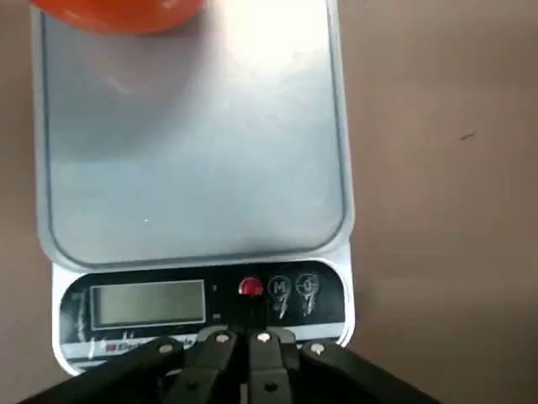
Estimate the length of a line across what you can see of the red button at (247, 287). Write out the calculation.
True span ~ 1.2 cm
Edges: (239, 287), (262, 287)
Apparent span = 262 - 239 = 23 px
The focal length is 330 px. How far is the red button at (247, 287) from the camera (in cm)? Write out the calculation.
Depth = focal length * true span / apparent span = 330 * 1.2 / 23 = 17.2 cm
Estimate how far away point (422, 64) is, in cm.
20.3
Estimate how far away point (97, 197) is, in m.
0.144
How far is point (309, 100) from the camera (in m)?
0.156
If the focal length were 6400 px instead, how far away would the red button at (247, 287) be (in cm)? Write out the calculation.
Depth = focal length * true span / apparent span = 6400 * 1.2 / 23 = 333.9 cm
